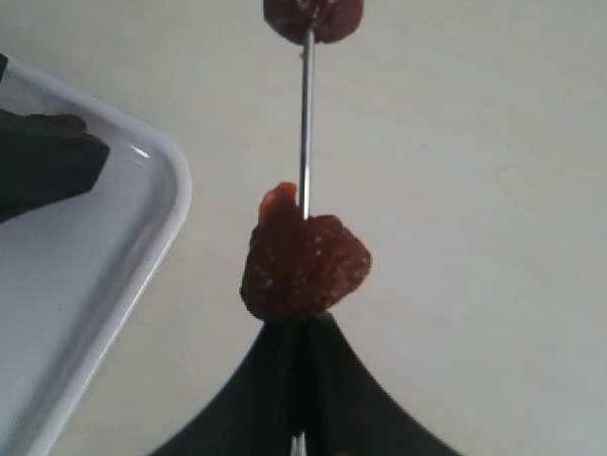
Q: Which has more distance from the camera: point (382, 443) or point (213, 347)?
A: point (213, 347)
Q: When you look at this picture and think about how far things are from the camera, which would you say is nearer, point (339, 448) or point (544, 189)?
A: point (339, 448)
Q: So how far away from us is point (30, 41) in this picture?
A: about 23.3 cm
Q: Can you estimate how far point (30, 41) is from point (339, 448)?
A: about 24.4 cm
